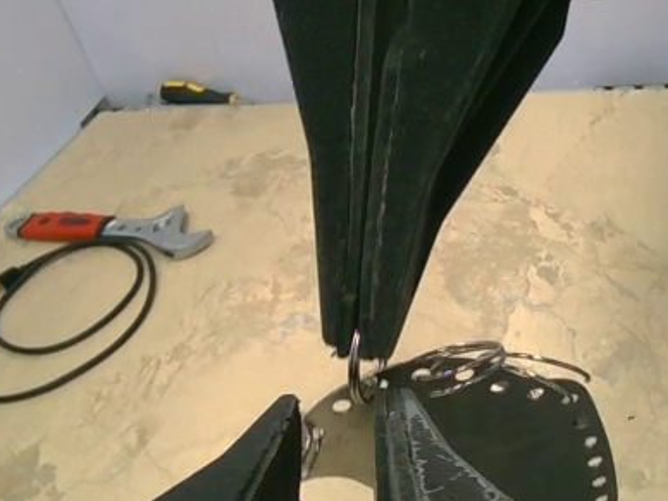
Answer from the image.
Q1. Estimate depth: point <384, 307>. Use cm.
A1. about 12.3 cm

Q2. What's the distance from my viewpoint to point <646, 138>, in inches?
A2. about 25.6 in

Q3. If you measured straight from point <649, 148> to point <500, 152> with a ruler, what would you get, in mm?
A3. about 133 mm

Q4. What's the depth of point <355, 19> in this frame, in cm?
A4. about 9.9 cm

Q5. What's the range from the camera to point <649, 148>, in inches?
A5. about 25.1 in

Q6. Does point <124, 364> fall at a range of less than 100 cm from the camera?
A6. yes

